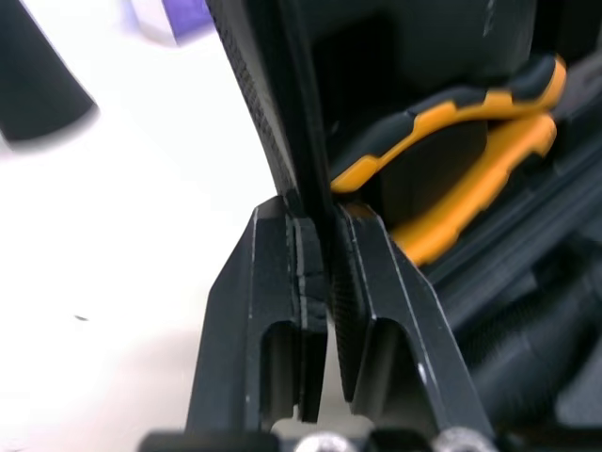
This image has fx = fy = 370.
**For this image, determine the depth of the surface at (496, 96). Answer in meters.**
0.097m.

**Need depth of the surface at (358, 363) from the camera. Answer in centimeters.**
Its depth is about 6.3cm.

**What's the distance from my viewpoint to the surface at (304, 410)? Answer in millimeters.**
Somewhere near 67mm.

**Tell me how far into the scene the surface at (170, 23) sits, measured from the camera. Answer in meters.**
Around 0.476m.

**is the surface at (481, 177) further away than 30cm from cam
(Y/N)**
N

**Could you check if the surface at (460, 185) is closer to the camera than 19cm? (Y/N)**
Y

